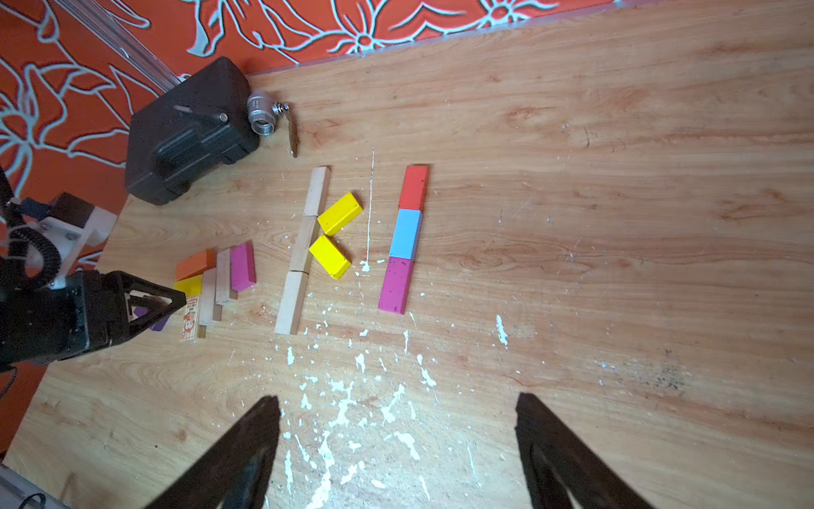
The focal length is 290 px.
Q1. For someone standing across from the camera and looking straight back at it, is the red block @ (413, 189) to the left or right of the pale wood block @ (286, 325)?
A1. left

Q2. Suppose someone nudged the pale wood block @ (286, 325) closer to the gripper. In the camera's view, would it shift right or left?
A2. right

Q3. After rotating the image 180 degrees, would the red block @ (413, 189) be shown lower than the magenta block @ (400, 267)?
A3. yes

